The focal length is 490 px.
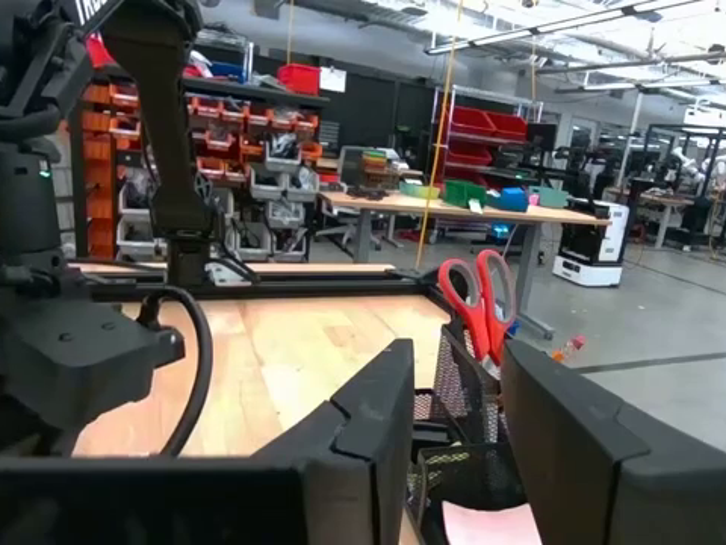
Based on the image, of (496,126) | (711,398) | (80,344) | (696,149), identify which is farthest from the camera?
(696,149)

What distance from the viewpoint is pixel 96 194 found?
233.0 cm

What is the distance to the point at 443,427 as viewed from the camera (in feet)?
1.348

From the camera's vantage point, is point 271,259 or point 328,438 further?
point 271,259

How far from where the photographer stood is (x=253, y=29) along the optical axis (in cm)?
503.5

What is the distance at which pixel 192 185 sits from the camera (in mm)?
623

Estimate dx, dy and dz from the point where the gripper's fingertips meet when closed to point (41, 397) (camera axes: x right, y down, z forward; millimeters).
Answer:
(-163, 37, 121)

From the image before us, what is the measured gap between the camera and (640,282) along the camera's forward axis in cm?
459.2

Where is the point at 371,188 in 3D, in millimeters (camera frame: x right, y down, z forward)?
(57, -495, 2884)

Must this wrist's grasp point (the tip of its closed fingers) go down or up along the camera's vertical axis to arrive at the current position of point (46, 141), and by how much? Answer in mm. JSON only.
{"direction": "up", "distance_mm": 85}

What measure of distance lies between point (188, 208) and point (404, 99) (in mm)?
4717

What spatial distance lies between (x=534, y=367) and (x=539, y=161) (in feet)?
16.365

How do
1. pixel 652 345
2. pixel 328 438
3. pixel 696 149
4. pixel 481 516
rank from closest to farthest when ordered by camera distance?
pixel 328 438 → pixel 481 516 → pixel 652 345 → pixel 696 149

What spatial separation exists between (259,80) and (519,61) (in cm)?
419.5

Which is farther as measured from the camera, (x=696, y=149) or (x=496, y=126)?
(x=696, y=149)

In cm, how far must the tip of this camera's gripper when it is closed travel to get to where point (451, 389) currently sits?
31.6

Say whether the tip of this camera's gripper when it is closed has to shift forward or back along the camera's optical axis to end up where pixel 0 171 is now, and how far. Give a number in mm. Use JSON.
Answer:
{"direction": "forward", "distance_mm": 124}

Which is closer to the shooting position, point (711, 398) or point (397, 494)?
point (397, 494)

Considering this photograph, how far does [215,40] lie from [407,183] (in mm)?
2046

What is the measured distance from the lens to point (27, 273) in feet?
0.801

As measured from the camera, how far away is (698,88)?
5.204 meters

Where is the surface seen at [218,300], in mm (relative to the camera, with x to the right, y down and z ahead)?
(-199, 39, 700)

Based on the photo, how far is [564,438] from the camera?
67 millimetres

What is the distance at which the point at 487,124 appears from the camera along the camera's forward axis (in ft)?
15.919

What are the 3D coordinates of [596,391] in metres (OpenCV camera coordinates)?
(0.037, 0.019, 0.073)

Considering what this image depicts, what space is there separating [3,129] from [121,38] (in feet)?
0.959

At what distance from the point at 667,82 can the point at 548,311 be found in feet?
11.929
